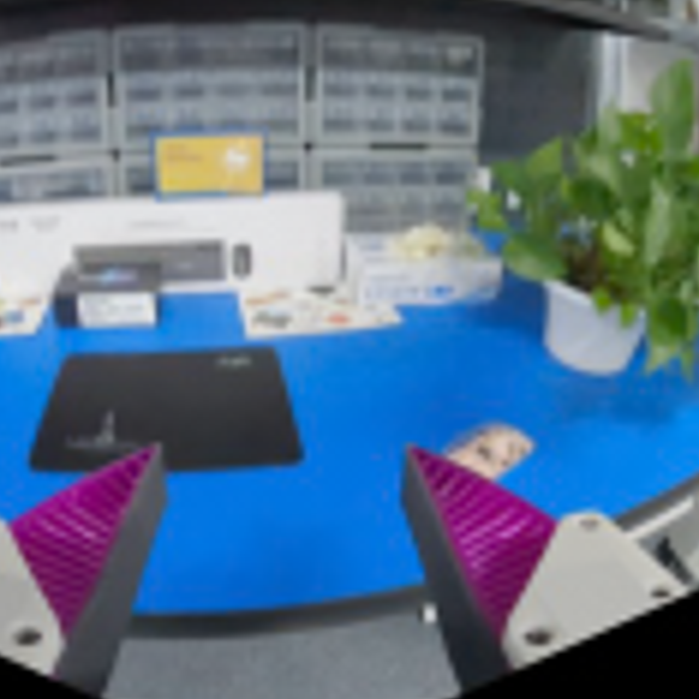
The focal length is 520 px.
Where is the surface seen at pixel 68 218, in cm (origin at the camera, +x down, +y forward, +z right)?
(-17.5, 64.4, -39.4)

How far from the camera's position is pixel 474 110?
778 mm

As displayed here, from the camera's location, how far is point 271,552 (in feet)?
1.274

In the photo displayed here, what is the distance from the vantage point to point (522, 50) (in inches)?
34.92

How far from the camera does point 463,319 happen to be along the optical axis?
2.390 feet

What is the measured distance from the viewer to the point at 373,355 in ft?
2.111

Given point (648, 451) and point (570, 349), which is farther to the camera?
point (570, 349)

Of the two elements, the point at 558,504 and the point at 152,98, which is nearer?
the point at 558,504

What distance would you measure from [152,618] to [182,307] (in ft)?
1.560

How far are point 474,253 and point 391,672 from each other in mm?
925

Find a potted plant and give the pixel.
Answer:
(636,230)

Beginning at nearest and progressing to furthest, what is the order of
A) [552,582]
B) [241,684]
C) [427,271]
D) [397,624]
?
[552,582] → [427,271] → [241,684] → [397,624]

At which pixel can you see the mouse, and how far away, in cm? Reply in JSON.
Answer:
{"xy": [492, 457], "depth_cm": 46.7}

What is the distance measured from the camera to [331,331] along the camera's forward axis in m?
0.684

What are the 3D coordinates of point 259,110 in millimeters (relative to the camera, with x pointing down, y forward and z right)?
(-343, 692, -125)

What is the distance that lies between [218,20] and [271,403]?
64.7 cm

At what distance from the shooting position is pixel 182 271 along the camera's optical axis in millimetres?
726

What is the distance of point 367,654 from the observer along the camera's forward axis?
105.9 centimetres

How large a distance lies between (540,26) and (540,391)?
76.0 cm
